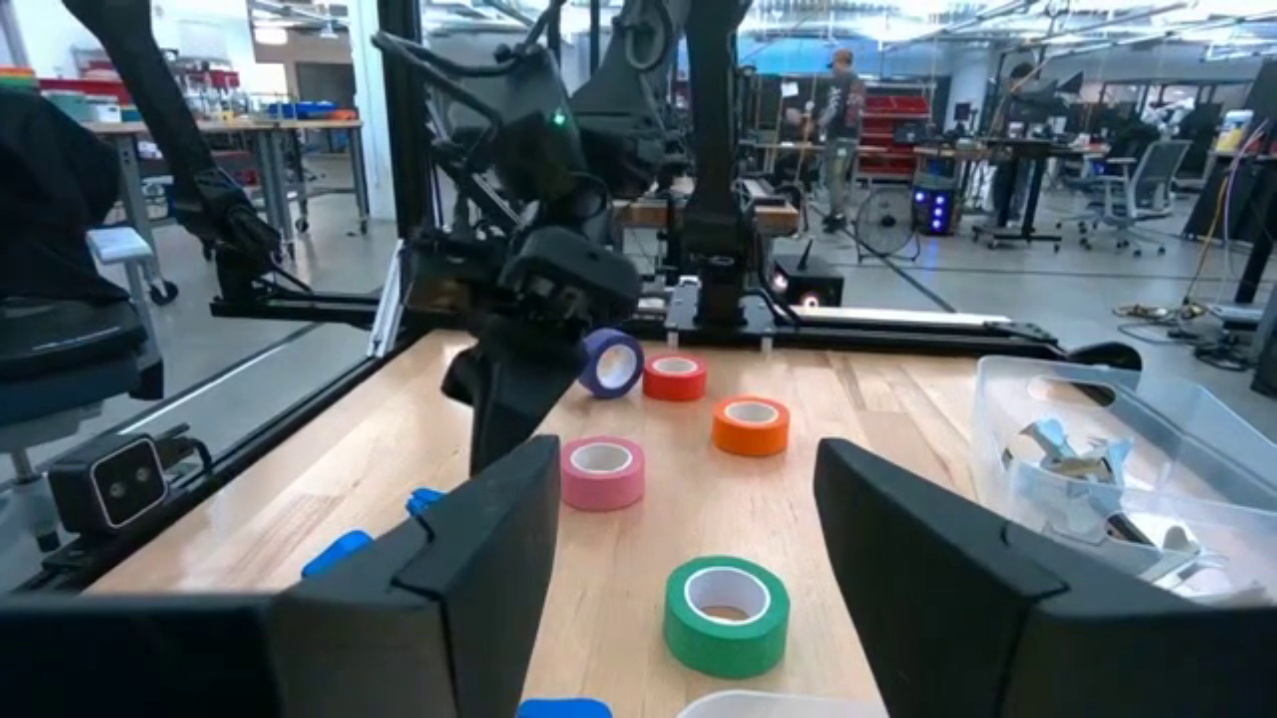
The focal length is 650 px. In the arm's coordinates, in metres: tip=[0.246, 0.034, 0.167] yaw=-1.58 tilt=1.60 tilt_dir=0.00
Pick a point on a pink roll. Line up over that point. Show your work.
Pink roll: at (601, 459)
Where the gripper would land: below the picture
Offset right in the picture: about -0.036 m
Offset up in the picture: about 0.316 m
Picture right, in the arm's axes = (cos(yaw), sin(yaw)) = (cos(-1.58), sin(-1.58)) = (-0.009, -1.000)
Picture up, in the arm's axes = (-sin(yaw), cos(yaw)) = (1.000, -0.009)
Move = offset right * picture right + offset up * picture up = -0.036 * (-0.009, -1.000) + 0.316 * (1.000, -0.009) = (0.316, 0.033) m
Goal = tip + move = (0.246, 0.034) + (0.316, 0.033) = (0.562, 0.067) m
Length of the move = sqrt(0.316^2 + 0.033^2) = 0.318 m
Lined up before the move (within 0.02 m)? 0.318 >= 0.02, so no
